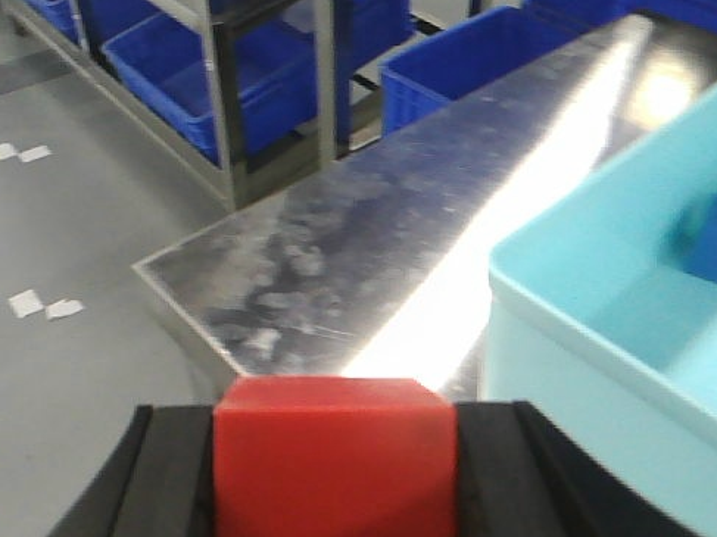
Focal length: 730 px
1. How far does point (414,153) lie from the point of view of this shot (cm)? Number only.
52.9
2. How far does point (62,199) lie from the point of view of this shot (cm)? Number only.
164.4
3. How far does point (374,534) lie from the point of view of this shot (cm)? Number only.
10.4
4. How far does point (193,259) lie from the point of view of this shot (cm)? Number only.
43.6
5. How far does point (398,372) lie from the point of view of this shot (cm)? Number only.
38.3
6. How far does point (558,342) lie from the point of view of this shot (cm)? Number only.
29.2
